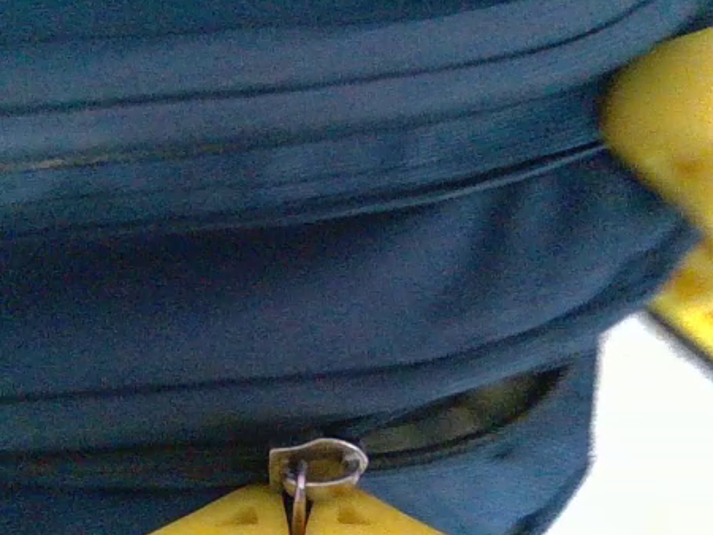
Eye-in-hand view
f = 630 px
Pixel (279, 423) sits ninety-five millimetres from the camera.
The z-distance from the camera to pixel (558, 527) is two hundred ninety-seven millimetres.
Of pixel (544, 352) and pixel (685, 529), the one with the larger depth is pixel (685, 529).
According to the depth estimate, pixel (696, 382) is three hundred sixty-six millimetres from the camera.
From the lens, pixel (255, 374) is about ninety-four millimetres away.
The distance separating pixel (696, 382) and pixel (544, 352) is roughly three hundred fourteen millimetres.
